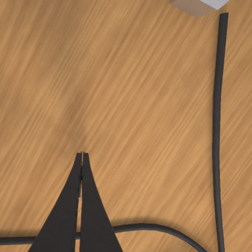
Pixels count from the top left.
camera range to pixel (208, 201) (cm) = 20.5
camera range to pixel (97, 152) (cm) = 15.8
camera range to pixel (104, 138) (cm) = 15.7
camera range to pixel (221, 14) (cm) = 15.8
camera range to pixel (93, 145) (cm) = 15.6
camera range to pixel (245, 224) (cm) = 22.7
